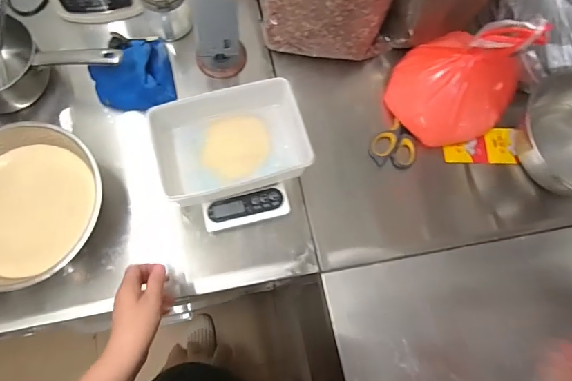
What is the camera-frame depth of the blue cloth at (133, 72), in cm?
68.0
